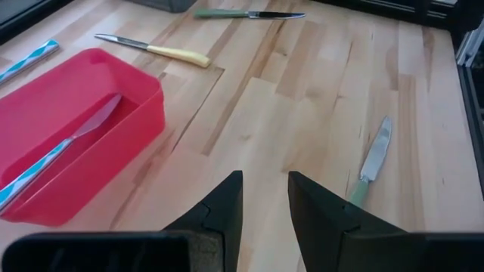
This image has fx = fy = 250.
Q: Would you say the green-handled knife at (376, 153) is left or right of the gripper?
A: Right, as far as I can tell.
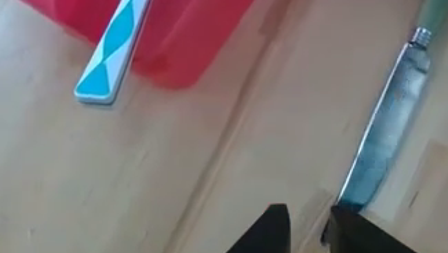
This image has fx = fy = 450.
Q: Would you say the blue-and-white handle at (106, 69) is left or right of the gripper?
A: Left, as far as I can tell.
